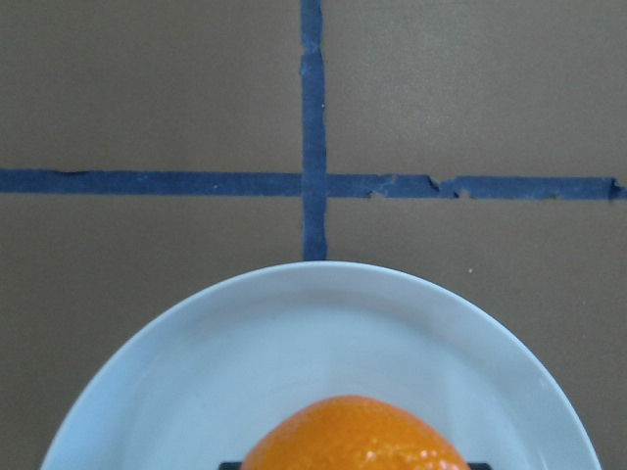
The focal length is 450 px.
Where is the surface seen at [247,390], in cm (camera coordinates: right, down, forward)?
(-2.4, 5.6, 16.1)

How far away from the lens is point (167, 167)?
0.178 m

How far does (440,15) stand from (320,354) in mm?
153

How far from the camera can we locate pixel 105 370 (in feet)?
0.480

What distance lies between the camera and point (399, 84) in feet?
0.624

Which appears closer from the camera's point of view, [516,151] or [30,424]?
[30,424]

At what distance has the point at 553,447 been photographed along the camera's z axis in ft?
0.510

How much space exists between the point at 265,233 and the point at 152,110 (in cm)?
6.8

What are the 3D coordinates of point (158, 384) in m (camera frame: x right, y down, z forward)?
(-0.054, 0.052, 0.156)

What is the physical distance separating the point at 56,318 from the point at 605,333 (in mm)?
208

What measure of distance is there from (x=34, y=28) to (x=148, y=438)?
0.553 ft

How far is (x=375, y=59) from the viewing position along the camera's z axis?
0.192 metres

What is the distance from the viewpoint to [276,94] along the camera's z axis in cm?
18.6

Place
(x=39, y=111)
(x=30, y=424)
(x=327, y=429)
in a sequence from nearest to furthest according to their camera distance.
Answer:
(x=327, y=429), (x=30, y=424), (x=39, y=111)

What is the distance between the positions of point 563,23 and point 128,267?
21.1cm

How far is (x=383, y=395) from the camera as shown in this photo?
164mm

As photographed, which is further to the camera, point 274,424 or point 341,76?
point 341,76

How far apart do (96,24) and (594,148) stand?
0.214 m

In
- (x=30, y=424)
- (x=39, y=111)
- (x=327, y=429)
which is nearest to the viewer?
(x=327, y=429)

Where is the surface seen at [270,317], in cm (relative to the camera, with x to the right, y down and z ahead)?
(-1.6, 3.0, 16.3)

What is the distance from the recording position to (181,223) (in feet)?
0.572

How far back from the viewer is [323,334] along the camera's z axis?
0.165m

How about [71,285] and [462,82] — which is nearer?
[71,285]
